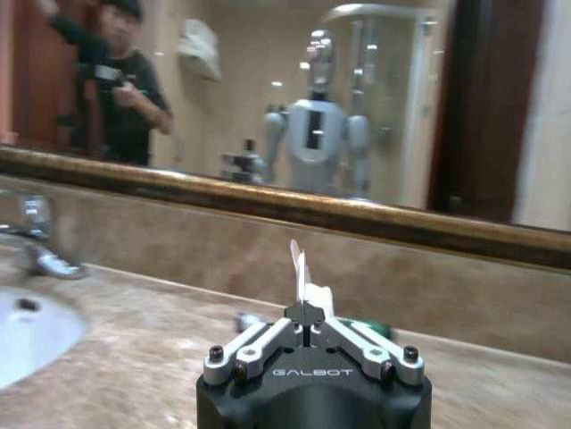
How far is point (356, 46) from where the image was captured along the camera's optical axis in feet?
7.784

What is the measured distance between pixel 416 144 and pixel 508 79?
842 mm

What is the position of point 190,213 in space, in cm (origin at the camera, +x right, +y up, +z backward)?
(-20.3, 1.3, -60.6)

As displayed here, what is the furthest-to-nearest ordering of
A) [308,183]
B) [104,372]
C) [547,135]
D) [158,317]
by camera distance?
[308,183] > [547,135] > [158,317] > [104,372]

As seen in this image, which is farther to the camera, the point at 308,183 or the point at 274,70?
the point at 274,70

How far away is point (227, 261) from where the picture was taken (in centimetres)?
60.0

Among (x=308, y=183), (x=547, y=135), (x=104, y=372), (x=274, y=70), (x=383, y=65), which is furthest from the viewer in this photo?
(x=274, y=70)

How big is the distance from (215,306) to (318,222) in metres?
0.231

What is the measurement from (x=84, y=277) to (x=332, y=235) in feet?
1.646

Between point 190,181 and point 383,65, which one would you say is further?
point 383,65

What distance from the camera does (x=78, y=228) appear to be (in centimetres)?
64.4

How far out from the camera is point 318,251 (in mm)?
574

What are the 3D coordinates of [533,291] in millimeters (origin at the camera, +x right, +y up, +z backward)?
(449, -96, -526)

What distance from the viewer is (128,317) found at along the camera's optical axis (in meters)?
0.468

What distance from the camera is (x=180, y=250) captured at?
2.011ft

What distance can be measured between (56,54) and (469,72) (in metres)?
2.631

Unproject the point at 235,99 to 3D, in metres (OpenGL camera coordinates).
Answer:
(-0.569, 1.001, -3.181)

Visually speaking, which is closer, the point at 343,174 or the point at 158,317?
the point at 158,317

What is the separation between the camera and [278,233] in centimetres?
58.3

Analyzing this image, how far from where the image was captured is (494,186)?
3.972ft

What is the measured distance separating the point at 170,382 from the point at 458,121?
5.571 ft

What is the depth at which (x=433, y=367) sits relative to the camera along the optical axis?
1.497 ft

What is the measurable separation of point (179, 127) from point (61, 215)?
202.0 cm
